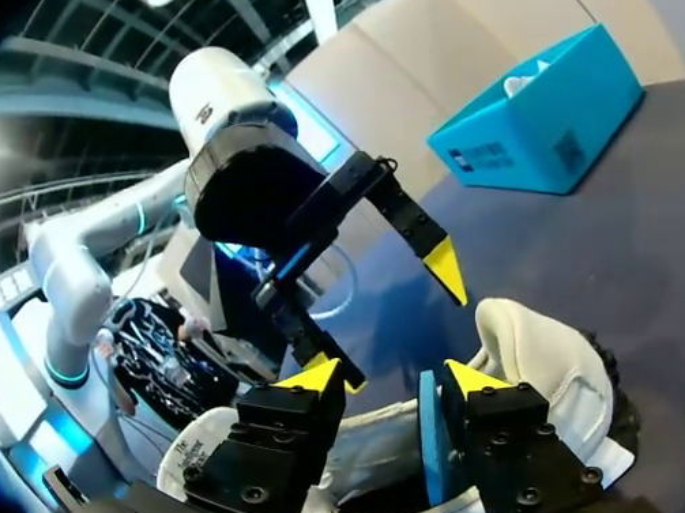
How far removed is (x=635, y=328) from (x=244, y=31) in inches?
222.34

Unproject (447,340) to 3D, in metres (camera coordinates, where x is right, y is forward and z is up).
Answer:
(0.111, 0.285, -0.092)

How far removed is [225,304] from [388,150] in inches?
62.22

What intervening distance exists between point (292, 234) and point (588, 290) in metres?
0.23

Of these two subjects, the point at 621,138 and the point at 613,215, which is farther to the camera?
the point at 621,138

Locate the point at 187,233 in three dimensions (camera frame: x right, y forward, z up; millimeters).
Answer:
(-1471, 2411, 211)

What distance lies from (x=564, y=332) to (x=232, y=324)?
7.026ft

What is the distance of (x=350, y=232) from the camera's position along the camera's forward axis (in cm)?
208.6

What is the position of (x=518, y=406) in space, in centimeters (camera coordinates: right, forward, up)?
(4.8, 6.3, -4.4)

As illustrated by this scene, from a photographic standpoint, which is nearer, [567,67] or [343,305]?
[567,67]

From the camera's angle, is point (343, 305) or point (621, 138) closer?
point (621, 138)

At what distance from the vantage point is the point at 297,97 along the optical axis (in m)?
1.74

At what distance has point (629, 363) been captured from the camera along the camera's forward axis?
0.10 m

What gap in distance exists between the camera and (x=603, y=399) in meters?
0.06

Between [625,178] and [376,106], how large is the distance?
1864 mm

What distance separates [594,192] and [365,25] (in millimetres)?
2104

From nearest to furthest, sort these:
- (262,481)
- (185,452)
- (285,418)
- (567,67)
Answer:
1. (262,481)
2. (285,418)
3. (185,452)
4. (567,67)

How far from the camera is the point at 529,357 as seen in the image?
7.6cm

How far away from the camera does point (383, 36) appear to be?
5.242 feet

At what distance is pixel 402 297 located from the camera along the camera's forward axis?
1.504 feet

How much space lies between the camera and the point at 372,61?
1.68 metres

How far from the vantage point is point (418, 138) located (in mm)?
1833

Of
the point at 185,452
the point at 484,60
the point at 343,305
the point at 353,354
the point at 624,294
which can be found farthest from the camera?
the point at 484,60
